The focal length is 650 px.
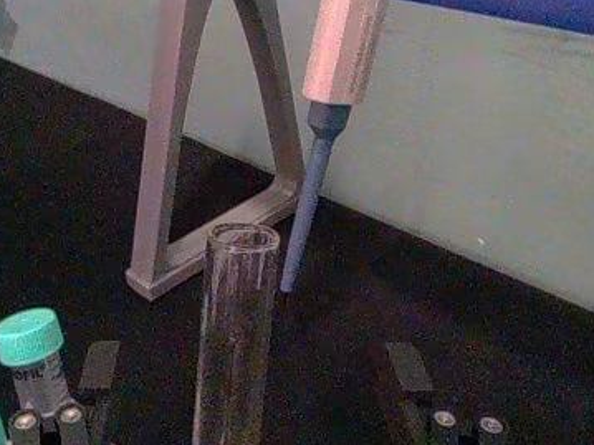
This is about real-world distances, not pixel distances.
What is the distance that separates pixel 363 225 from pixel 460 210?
72mm

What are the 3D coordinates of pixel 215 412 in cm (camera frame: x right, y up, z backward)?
(-2.0, -4.6, -16.1)

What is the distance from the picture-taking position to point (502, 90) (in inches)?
15.69

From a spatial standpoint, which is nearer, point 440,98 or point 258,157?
point 440,98

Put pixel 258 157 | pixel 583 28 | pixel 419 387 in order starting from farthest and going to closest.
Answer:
pixel 258 157 → pixel 583 28 → pixel 419 387

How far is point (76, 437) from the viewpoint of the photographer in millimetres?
133

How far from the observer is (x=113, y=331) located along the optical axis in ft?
1.282

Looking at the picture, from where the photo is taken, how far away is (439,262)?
45.7 cm

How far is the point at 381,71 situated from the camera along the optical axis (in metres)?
0.446

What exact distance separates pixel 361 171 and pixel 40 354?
12.74 inches

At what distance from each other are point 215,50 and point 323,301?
0.244 metres

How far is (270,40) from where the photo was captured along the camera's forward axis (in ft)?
1.344

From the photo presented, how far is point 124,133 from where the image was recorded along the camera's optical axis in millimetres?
610

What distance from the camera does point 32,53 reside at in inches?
29.33

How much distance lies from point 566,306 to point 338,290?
13.7cm

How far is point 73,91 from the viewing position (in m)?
0.694

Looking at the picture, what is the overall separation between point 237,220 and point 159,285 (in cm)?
8.0

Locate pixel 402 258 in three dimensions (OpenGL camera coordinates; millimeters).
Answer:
(71, -24, -460)

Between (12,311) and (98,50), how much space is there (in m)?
0.348

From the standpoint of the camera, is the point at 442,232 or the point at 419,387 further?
the point at 442,232

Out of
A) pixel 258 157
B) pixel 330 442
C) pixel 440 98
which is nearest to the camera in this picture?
pixel 330 442

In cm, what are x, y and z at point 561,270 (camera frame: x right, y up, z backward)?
(16.3, -2.9, -42.9)

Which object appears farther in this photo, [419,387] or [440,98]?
[440,98]
